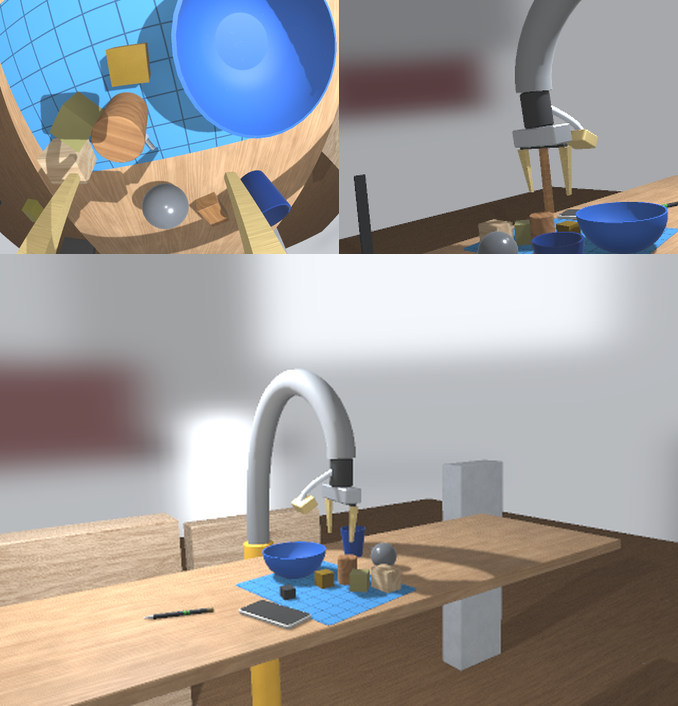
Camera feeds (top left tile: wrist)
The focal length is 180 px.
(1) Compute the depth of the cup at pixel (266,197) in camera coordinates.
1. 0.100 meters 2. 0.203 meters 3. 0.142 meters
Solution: 2. 0.203 meters
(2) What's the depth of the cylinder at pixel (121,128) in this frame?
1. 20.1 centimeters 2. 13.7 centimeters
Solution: 2. 13.7 centimeters
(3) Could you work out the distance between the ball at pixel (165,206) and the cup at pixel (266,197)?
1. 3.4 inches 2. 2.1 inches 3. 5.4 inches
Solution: 3. 5.4 inches
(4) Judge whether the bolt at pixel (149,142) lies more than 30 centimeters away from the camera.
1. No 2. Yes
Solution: 1. No
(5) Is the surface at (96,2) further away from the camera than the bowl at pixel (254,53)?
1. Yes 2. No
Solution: 2. No
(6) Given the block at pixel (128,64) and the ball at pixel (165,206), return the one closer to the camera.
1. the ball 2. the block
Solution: 2. the block
